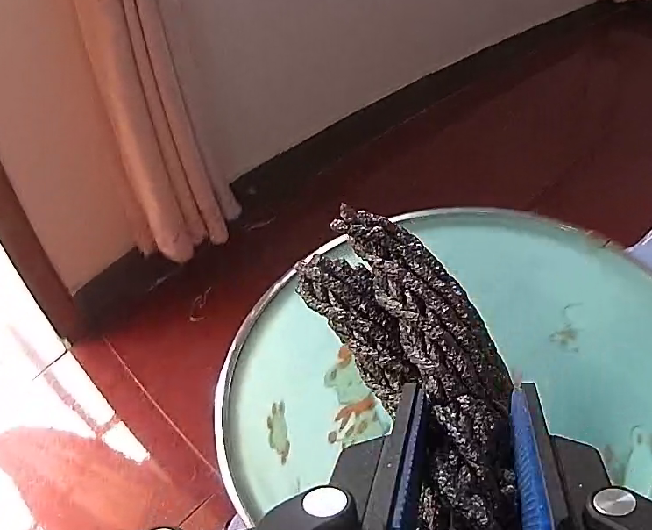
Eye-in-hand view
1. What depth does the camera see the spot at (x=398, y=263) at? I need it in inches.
Around 5.9 inches.
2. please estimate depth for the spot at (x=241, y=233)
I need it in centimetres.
Around 128.9 centimetres.
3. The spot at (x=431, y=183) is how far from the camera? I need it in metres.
Around 1.356 metres.
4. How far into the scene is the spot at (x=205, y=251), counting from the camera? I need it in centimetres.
Around 125.8 centimetres.
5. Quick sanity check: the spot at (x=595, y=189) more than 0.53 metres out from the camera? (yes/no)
Yes.
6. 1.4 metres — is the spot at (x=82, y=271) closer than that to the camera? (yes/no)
Yes.
